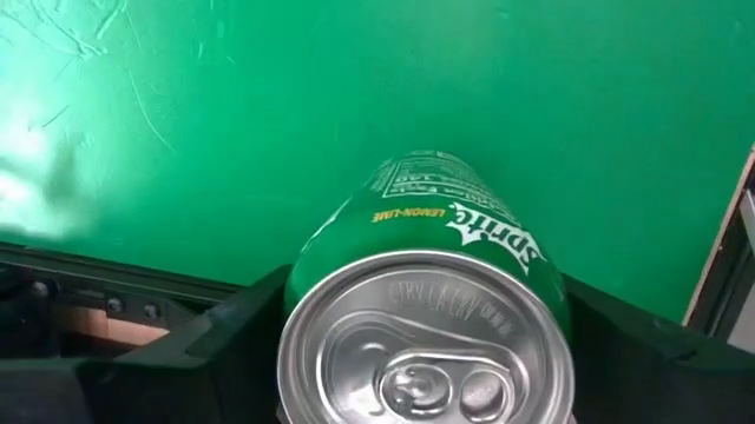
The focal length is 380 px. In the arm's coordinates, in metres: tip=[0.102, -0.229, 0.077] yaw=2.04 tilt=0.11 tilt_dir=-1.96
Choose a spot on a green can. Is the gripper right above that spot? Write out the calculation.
Green can: pixel (427, 318)
Going straight down, the gripper lands at: (416, 282)
Error right in the image ≈ 0.002 m
Error up in the image ≈ 0.010 m, after correcting for the viewing angle (in raw pixels, the point is below the landing spot)
Image right, in the arm's axes = (cos(yaw), sin(yaw)) = (cos(2.04), sin(2.04)) = (-0.452, 0.892)
Image up, in the arm's axes = (-sin(yaw), cos(yaw)) = (-0.892, -0.452)
Move = error right * image right + error up * image up = 0.002 * (-0.452, 0.892) + 0.010 * (-0.892, -0.452) = (-0.010, -0.003) m
New position = tip + move = (0.102, -0.229) + (-0.010, -0.003) = (0.092, -0.232) m
Length of the move = sqrt((-0.010)^2 + (-0.003)^2) = 0.010 m
Lined up (within 0.02 m)? 0.010 < 0.02, so yes
